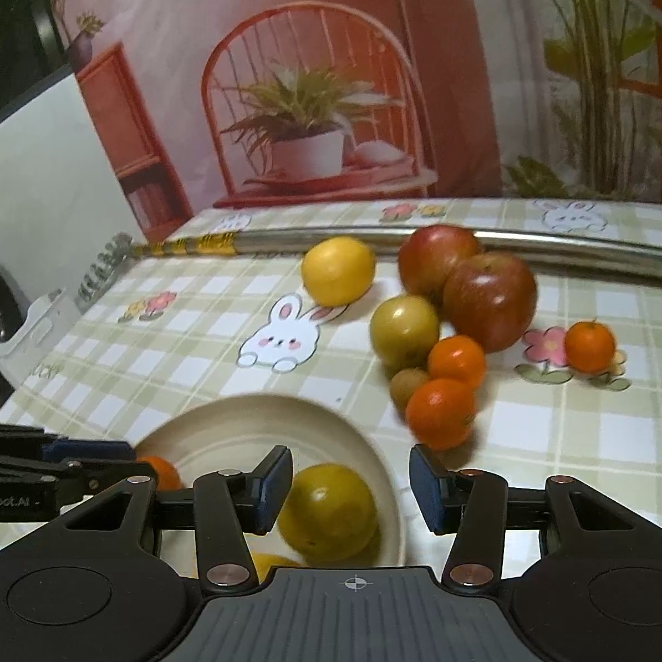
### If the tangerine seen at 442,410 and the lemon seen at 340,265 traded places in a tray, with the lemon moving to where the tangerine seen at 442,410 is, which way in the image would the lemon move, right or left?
Right

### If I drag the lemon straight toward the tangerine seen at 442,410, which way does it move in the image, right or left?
Right

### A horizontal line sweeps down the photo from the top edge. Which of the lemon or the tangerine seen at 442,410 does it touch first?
The lemon

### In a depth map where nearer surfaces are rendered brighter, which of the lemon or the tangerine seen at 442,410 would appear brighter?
The tangerine

